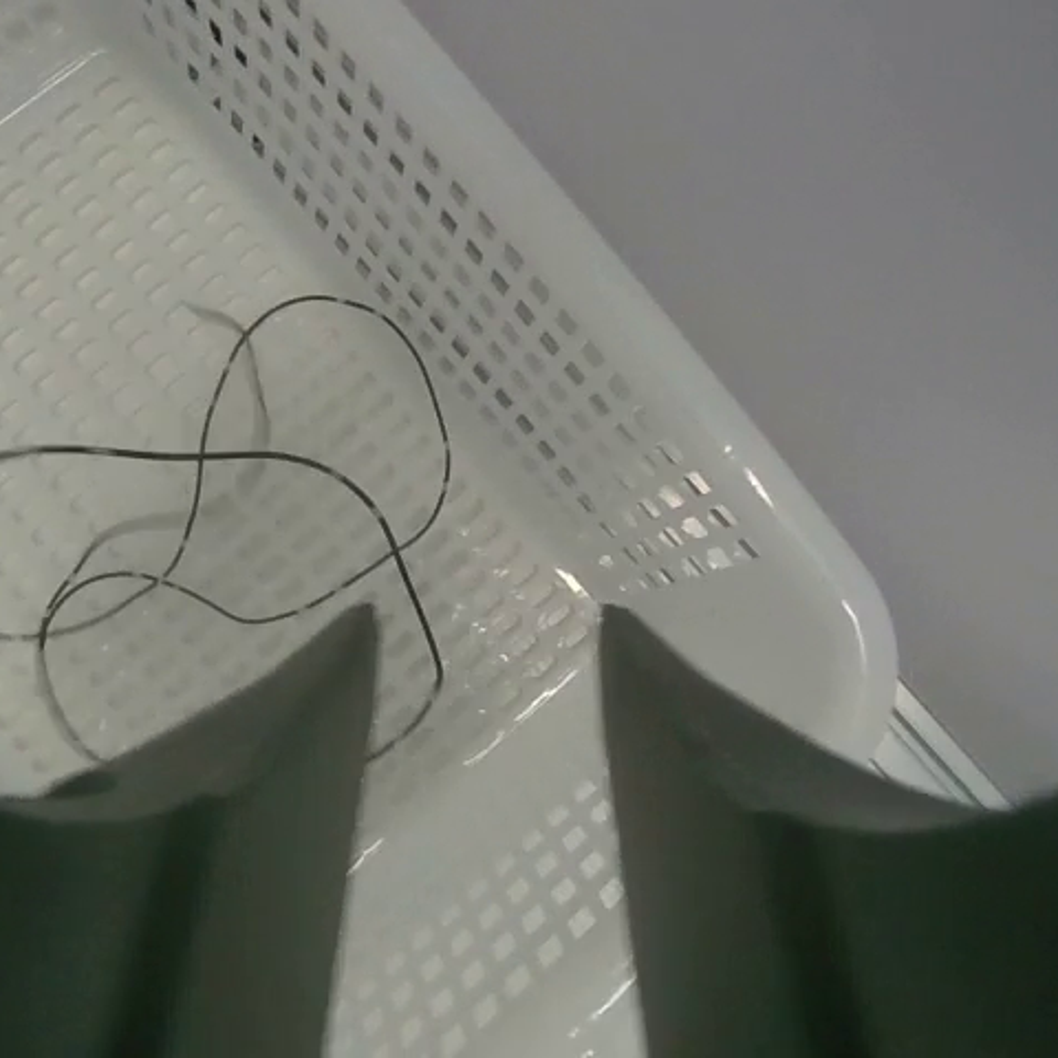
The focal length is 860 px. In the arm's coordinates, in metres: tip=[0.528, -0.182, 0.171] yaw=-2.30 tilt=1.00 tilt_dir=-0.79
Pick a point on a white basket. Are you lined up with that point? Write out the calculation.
White basket: at (18, 177)
Where the gripper would land, going straight down: (450, 640)
Offset right in the image ~ -0.152 m
Offset up in the image ~ 0.161 m
Image right, in the arm's axes = (cos(yaw), sin(yaw)) = (cos(-2.30), sin(-2.30)) = (-0.666, -0.746)
Image up, in the arm's axes = (-sin(yaw), cos(yaw)) = (0.746, -0.666)
Move = offset right * image right + offset up * image up = -0.152 * (-0.666, -0.746) + 0.161 * (0.746, -0.666) = (0.221, 0.006) m
Target = tip + move = (0.528, -0.182) + (0.221, 0.006) = (0.749, -0.176) m
Distance to move = sqrt(0.221**2 + 0.006**2) = 0.221 m
Lined up (within 0.02 m)? 0.221 >= 0.02, so no
